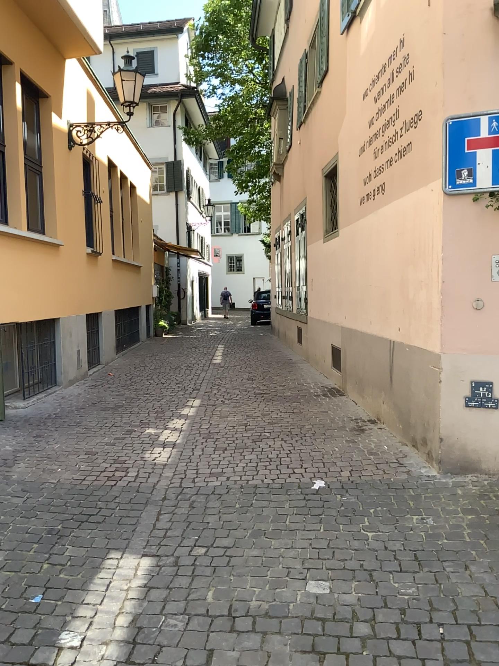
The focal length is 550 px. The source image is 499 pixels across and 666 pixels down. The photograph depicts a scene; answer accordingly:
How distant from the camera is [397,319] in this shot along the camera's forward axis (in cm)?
493

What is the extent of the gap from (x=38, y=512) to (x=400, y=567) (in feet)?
7.51

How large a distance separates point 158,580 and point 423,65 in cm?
400

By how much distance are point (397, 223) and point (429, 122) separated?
36.2 inches

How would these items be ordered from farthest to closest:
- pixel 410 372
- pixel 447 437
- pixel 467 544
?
pixel 410 372, pixel 447 437, pixel 467 544

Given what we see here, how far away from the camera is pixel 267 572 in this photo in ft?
9.40

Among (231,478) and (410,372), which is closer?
(231,478)

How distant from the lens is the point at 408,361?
4723mm

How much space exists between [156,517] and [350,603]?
4.88 feet

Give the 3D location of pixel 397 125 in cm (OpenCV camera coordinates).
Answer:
(128, -179, 480)

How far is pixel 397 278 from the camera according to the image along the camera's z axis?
489cm

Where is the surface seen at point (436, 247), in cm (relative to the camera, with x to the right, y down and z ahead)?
(141, -64, 421)

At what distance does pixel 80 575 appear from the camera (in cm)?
289

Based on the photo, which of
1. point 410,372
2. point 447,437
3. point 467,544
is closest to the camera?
point 467,544

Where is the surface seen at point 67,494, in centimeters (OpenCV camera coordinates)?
(-130, 116, 394)

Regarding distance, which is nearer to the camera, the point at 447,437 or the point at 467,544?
the point at 467,544

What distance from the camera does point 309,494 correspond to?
12.8 feet

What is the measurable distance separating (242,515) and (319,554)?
706mm

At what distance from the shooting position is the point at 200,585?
9.09ft

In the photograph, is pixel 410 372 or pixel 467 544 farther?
pixel 410 372

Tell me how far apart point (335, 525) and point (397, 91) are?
3662 mm

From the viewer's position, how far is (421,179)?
4352mm

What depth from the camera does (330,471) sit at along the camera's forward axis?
4371mm
